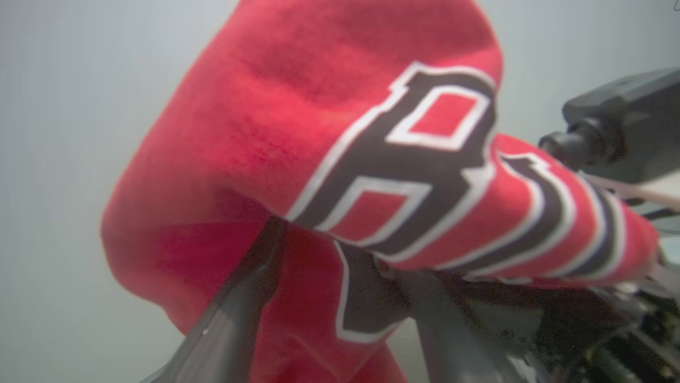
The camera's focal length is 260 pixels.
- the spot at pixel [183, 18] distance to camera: 573 millimeters
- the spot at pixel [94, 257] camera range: 496 millimeters
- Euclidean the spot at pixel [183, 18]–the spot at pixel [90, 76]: 236 millimeters
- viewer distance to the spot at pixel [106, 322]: 520 millimeters
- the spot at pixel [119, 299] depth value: 535 millimeters
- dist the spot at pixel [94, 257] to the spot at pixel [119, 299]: 109 millimeters
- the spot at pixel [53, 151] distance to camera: 431 millimeters
